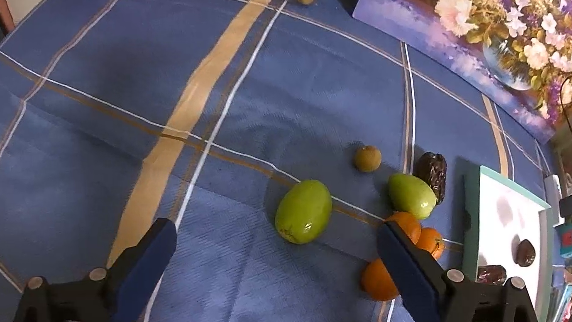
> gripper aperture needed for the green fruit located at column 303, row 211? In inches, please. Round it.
2 inches
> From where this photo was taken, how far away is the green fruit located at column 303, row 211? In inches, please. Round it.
7 inches
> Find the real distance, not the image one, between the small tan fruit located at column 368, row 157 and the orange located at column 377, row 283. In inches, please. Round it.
4 inches
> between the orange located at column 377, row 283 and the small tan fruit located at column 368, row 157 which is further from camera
the small tan fruit
